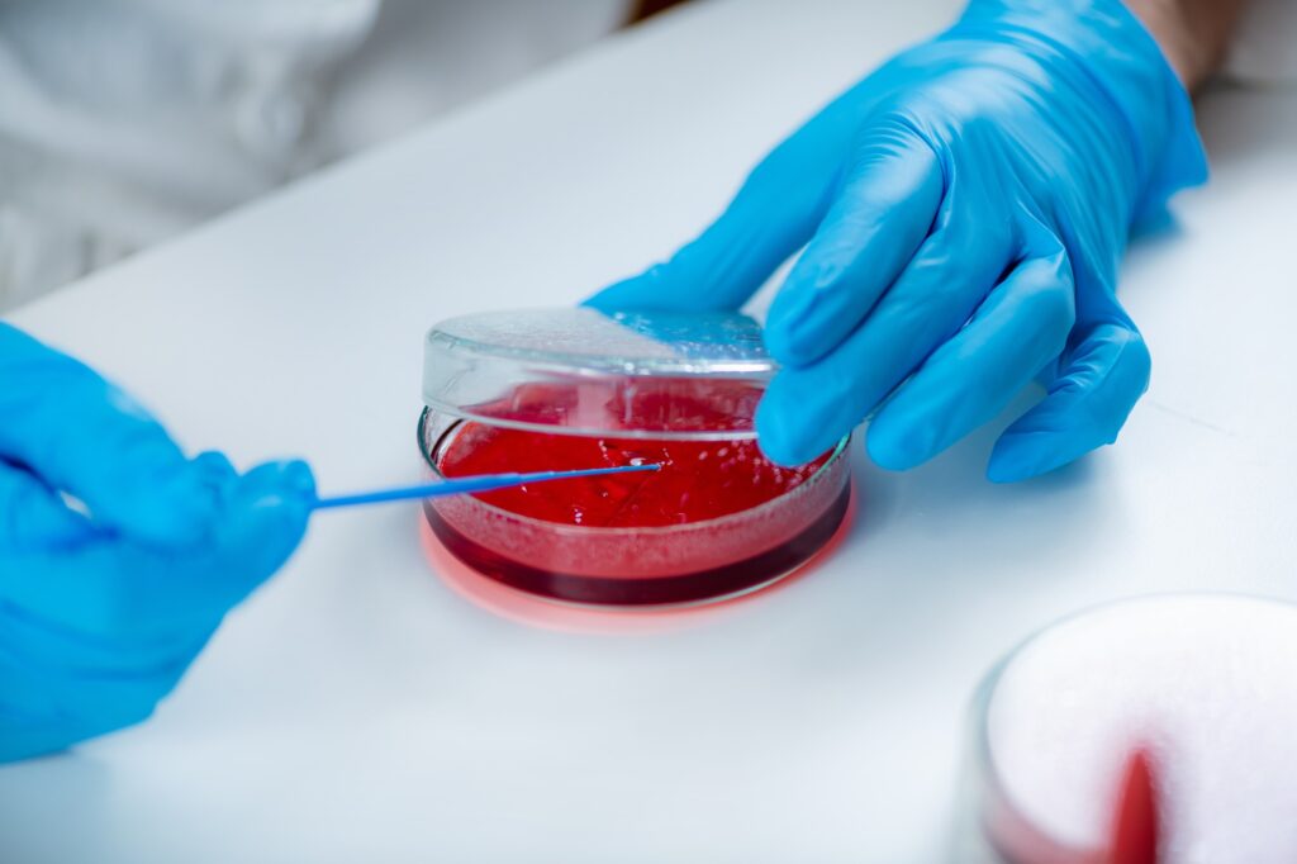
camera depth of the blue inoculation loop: 0.357 m.
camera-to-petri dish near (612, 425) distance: 0.369 m.
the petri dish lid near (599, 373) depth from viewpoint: 0.364 m.
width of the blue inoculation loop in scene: 0.003 m.
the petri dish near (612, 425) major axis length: 0.095 m.
